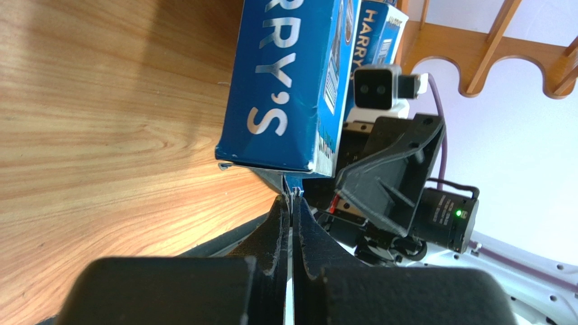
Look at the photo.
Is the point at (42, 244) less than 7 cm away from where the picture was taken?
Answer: no
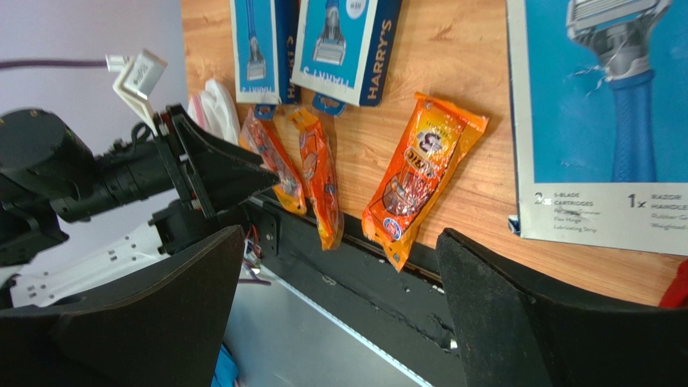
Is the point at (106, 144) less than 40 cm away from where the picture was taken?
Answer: no
